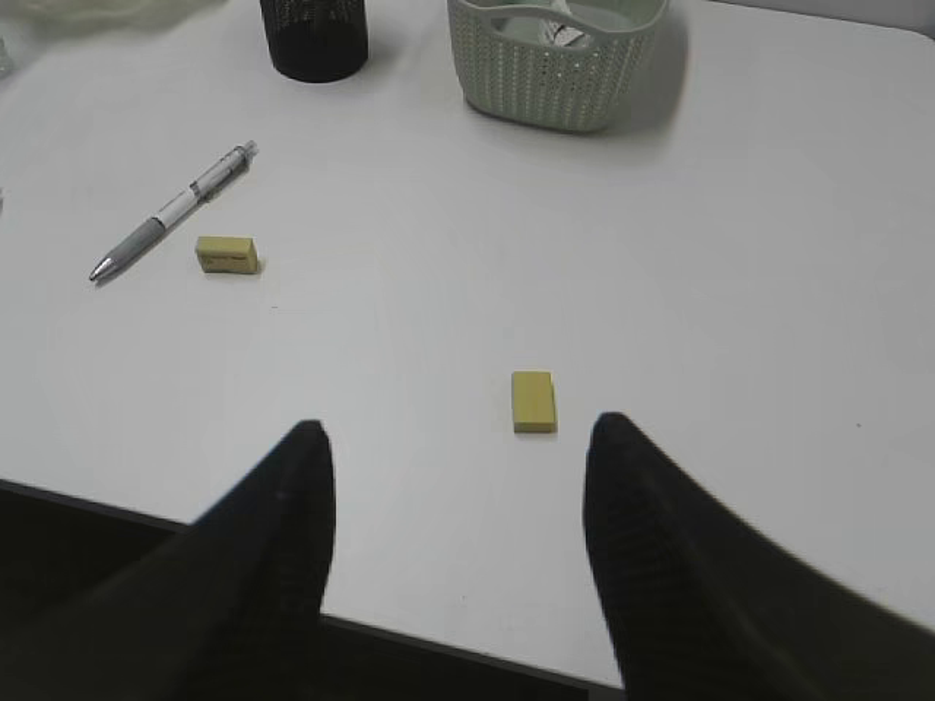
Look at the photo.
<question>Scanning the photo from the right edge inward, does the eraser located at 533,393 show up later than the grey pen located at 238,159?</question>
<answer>No.</answer>
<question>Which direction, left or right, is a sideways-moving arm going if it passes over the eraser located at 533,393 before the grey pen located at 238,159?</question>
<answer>Left.</answer>
